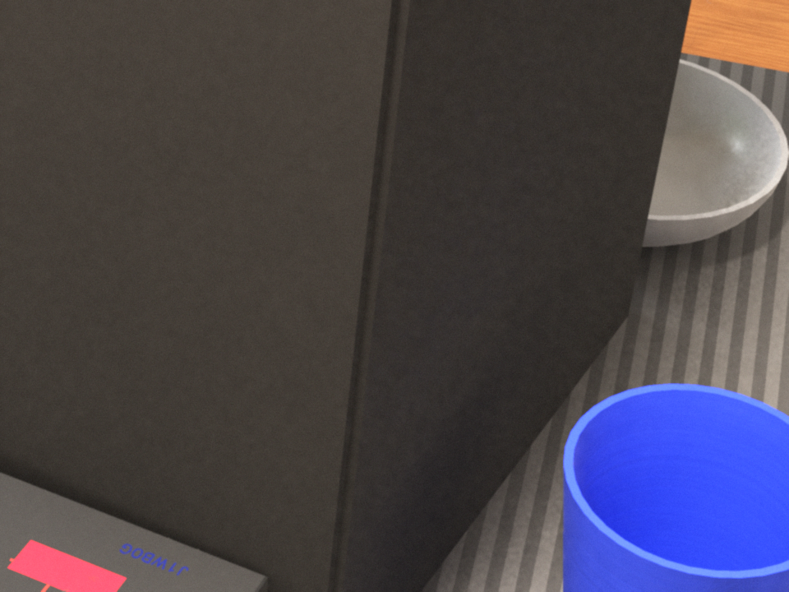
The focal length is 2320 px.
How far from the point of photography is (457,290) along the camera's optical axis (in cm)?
74.6

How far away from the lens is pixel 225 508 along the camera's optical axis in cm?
75.1

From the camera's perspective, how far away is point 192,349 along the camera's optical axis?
2.359ft

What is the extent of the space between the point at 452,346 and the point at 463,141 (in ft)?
0.30

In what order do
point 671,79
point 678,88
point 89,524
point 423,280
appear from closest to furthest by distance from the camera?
point 423,280
point 89,524
point 671,79
point 678,88

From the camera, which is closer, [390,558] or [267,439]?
[267,439]

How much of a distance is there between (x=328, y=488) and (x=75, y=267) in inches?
4.13

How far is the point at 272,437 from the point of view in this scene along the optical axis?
2.372ft

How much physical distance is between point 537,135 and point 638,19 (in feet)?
0.28

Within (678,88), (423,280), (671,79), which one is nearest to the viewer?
(423,280)

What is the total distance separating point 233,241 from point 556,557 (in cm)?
23.2

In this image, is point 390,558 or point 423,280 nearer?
point 423,280

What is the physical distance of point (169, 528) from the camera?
2.526 ft

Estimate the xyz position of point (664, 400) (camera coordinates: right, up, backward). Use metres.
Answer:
(0.091, -0.035, -0.783)

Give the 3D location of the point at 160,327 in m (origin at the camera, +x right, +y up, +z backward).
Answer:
(-0.073, -0.010, -0.721)

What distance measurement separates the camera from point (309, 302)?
685 millimetres

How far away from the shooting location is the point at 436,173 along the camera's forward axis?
685 millimetres

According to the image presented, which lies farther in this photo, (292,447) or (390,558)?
(390,558)

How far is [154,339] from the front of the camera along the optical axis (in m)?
0.72

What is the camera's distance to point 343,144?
0.65 metres

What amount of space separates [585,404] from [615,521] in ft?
0.43

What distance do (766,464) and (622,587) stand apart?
3.26 inches

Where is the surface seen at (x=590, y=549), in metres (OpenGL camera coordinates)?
(0.062, -0.080, -0.736)
